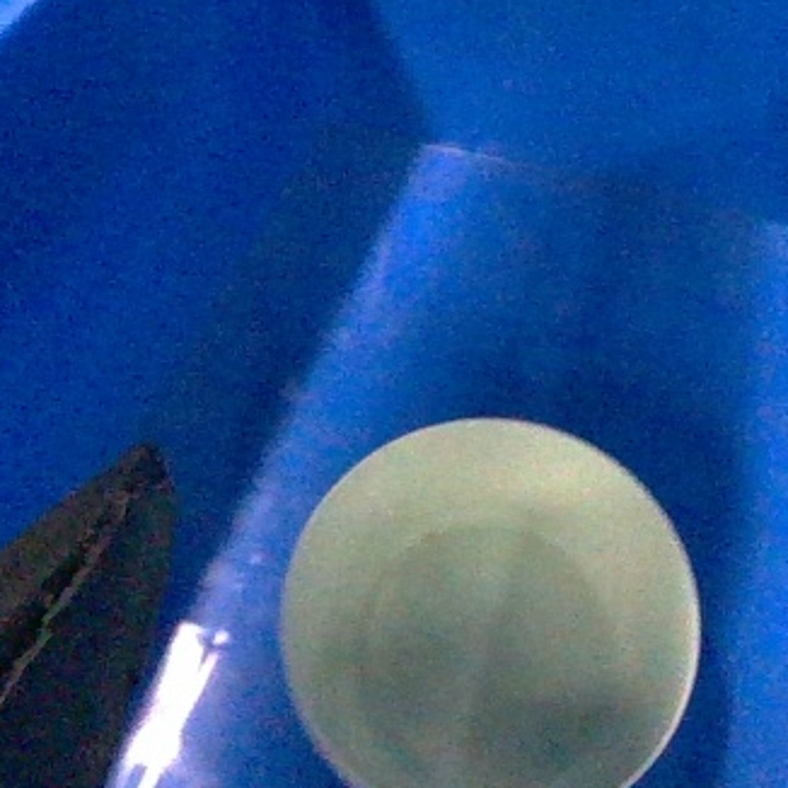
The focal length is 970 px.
Figure out whether the green bowl at (x=489, y=651) lies left or right of the hand.
=> left
What's the remaining forward stroke to the green bowl at (x=489, y=651)?
=> 13.2 cm
